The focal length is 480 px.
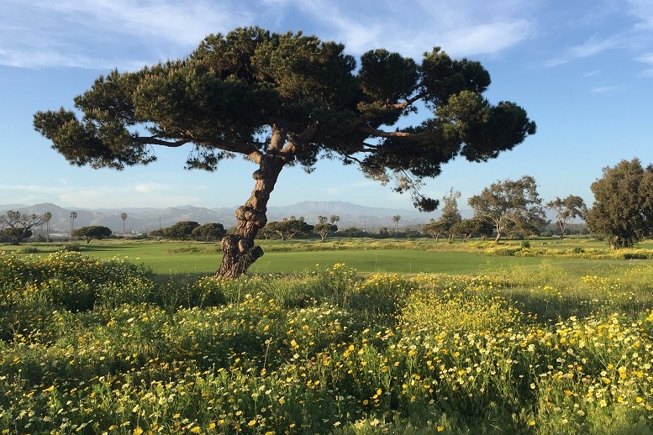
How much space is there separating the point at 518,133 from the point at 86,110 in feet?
45.2

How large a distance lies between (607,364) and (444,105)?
34.4 ft

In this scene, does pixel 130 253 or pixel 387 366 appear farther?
pixel 130 253

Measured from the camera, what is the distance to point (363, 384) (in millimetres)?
5498

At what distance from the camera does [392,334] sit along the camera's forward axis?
259 inches

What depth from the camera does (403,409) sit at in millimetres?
5042

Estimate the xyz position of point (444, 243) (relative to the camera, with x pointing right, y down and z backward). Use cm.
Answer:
(1388, 308, -5520)

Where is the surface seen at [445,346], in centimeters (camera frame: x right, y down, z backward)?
(151, 163, -598)

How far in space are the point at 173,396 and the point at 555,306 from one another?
8.43m

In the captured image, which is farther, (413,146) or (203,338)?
(413,146)

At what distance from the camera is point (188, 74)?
12.9m

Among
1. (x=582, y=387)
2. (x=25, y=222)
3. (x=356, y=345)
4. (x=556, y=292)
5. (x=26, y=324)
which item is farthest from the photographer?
(x=25, y=222)

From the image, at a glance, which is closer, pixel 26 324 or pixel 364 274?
pixel 26 324

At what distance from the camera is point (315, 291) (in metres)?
11.3

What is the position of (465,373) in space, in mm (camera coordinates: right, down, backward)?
(1501, 1684, -5114)

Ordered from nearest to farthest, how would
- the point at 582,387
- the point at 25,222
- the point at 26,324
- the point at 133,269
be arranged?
the point at 582,387, the point at 26,324, the point at 133,269, the point at 25,222

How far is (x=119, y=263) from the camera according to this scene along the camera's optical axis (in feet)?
48.5

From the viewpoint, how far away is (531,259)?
32361 millimetres

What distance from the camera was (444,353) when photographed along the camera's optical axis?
5.71m

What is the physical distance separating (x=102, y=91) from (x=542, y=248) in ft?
134

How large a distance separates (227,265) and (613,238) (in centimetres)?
4066

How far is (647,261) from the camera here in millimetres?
26871

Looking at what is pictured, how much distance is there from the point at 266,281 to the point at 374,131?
6433mm
